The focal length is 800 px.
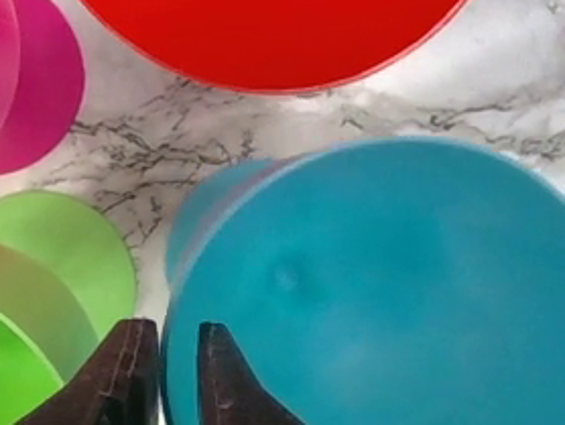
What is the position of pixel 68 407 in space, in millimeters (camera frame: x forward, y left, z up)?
(98, 27, -25)

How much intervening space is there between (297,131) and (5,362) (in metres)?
0.137

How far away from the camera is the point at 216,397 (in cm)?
10.2

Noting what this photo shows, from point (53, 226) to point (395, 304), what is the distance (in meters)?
0.151

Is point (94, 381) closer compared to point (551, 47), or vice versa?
point (94, 381)

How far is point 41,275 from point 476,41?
20.1cm

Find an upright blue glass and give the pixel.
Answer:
(403,304)

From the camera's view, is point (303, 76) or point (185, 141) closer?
point (303, 76)

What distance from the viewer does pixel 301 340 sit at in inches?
8.06

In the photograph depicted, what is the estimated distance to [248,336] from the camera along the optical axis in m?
0.202

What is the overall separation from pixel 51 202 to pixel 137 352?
0.184m

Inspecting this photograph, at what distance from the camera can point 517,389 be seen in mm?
182

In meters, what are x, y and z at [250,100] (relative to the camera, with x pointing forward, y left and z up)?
(0.303, 0.012, 0.042)

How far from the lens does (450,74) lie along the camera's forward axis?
0.310 m

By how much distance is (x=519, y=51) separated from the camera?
312 mm

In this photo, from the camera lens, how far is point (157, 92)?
29.9 cm

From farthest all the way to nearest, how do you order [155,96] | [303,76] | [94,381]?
[155,96]
[303,76]
[94,381]

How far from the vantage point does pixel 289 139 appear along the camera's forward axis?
1.004 ft
